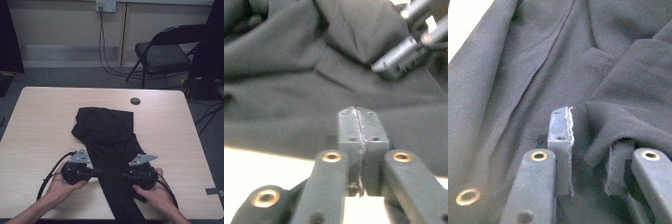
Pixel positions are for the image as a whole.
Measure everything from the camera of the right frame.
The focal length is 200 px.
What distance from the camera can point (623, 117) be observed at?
3.93 inches

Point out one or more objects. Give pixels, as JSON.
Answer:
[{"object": "garment", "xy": [655, 84]}]

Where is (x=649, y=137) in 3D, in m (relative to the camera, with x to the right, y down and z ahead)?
(0.039, 0.011, 0.088)

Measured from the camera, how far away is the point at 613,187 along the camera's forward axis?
0.09 m

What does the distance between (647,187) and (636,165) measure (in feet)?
0.04

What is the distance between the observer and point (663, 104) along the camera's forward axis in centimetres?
13.6

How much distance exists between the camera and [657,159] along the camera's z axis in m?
0.08

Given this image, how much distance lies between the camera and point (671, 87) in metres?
0.14

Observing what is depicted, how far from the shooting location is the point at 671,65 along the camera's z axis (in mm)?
141

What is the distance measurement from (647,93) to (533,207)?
11.7 centimetres

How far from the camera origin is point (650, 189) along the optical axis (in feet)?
0.21

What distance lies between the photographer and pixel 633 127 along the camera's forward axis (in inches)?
3.59

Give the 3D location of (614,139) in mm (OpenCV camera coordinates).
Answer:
(24, 12, 90)
